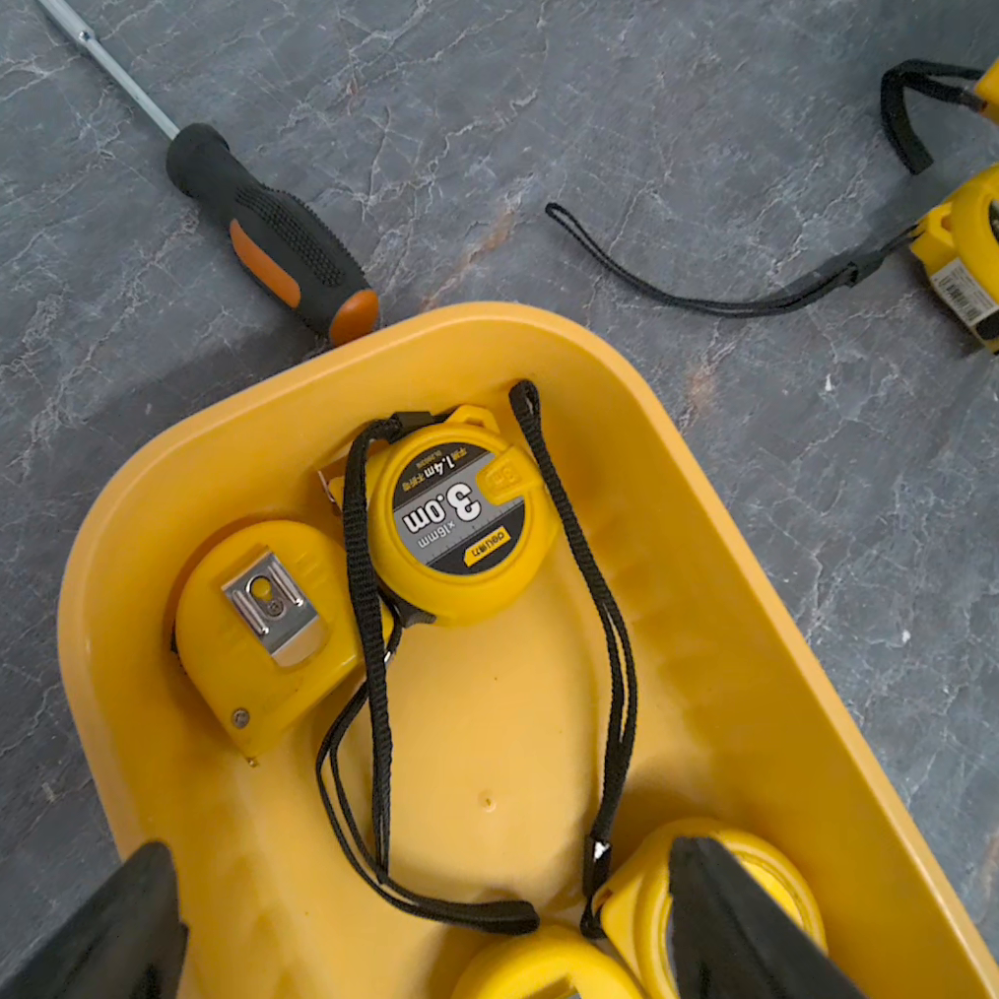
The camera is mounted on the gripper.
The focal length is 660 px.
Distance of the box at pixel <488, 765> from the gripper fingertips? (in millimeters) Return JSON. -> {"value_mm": 120}
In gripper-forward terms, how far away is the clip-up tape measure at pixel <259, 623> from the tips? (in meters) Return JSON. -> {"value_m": 0.095}
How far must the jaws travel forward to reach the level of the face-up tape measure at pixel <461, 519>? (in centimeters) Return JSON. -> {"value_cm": 11.3}
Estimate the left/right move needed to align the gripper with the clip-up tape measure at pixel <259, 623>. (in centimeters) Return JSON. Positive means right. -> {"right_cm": -4.6}
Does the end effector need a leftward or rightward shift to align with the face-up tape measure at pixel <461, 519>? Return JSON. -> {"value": "right"}
